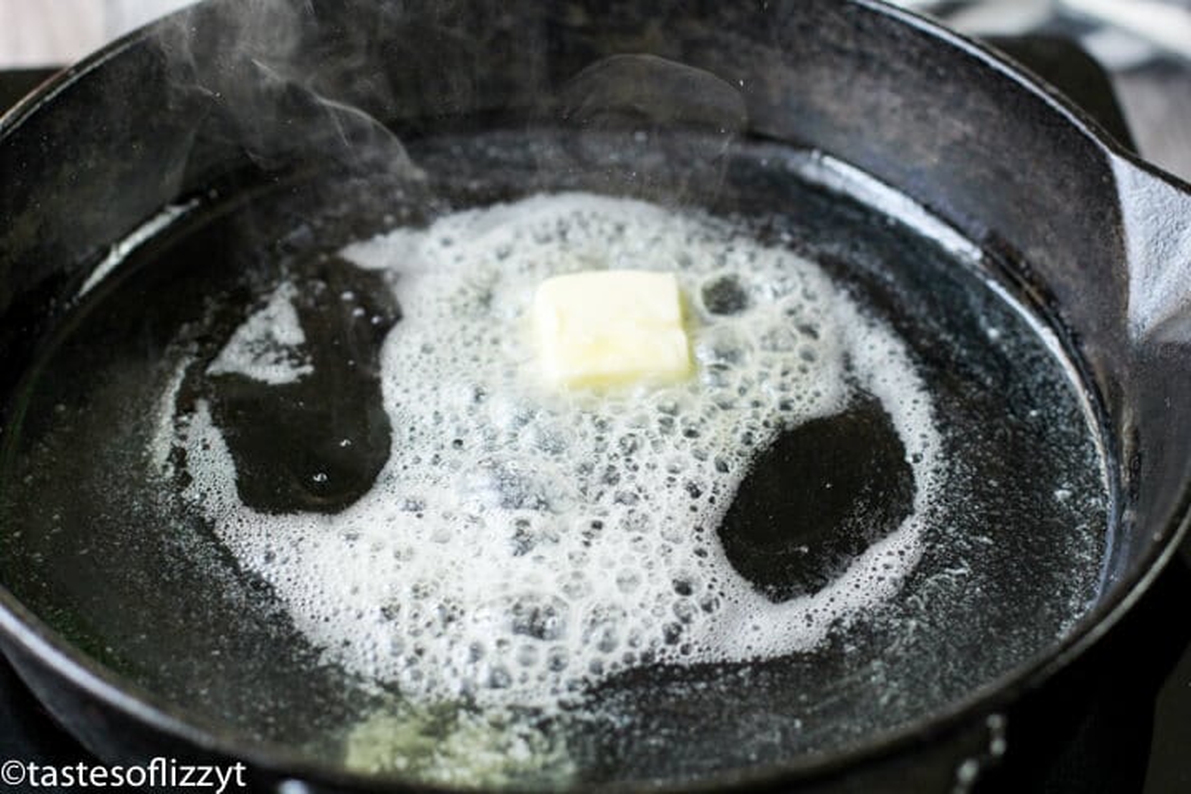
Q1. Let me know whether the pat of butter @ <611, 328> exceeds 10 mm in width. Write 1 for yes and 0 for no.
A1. 1

